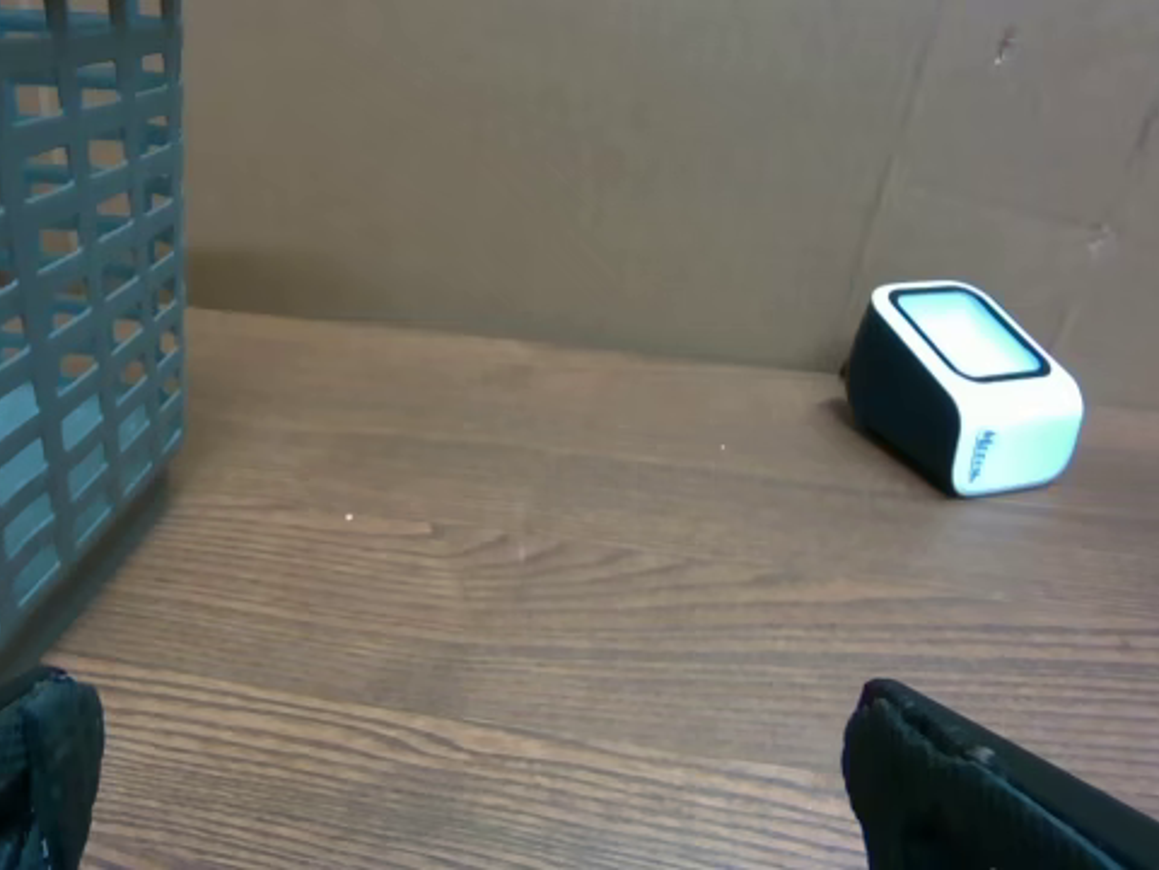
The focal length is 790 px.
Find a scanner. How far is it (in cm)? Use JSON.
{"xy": [964, 385], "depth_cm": 43.6}
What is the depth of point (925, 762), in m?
0.080
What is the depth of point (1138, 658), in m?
0.342
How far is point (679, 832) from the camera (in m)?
0.263
